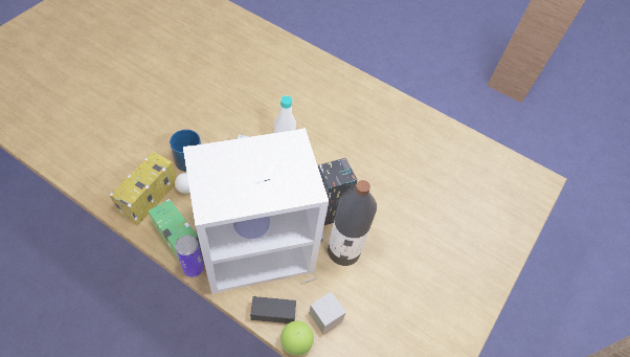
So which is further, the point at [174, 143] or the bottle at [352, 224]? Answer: the point at [174, 143]
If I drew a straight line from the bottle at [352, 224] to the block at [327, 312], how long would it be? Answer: roughly 0.7 feet
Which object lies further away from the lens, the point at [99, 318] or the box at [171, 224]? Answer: the point at [99, 318]
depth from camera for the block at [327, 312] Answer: roughly 3.8 feet
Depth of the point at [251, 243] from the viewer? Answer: roughly 3.7 feet
